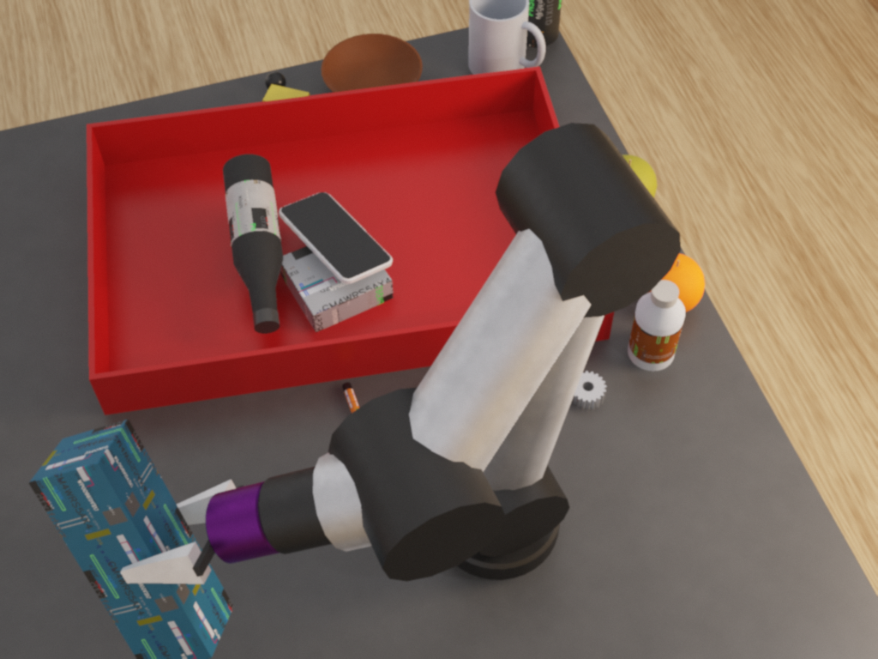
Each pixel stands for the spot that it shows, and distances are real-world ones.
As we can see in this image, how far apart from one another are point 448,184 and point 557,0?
322mm

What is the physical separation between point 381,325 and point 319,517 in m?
0.55

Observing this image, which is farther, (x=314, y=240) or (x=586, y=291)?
(x=314, y=240)

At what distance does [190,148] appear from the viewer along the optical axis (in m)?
1.63

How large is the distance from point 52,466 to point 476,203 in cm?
74.6

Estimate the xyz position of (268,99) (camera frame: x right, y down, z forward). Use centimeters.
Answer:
(-23.0, -31.2, 164.0)

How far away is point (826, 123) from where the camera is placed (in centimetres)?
265.0

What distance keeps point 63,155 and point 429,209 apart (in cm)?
50.6

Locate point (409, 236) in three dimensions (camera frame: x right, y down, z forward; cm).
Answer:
(-3.8, -11.9, 154.8)

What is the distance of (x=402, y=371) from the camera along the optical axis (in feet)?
4.70

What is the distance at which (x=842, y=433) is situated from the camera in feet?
7.21

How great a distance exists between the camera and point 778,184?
2.55 metres

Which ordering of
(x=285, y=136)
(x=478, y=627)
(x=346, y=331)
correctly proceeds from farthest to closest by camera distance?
(x=285, y=136), (x=346, y=331), (x=478, y=627)

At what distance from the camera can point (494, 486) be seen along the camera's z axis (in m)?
1.18

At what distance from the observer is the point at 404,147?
163.9cm

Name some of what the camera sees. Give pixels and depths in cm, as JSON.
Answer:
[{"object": "ball", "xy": [275, 80], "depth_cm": 168.3}, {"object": "bottle", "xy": [255, 234], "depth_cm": 144.2}]

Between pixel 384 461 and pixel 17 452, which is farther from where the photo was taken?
pixel 17 452

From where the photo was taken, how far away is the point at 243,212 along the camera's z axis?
4.785 feet
